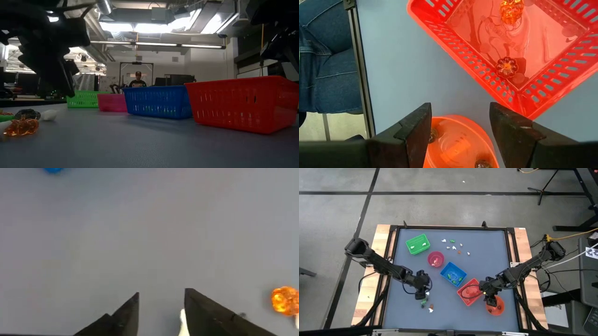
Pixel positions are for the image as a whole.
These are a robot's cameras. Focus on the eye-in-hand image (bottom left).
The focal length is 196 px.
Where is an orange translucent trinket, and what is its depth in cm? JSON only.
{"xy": [283, 301], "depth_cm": 15.6}
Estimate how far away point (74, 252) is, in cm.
14.1
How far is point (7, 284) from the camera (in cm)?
12.7
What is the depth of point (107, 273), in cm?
14.2
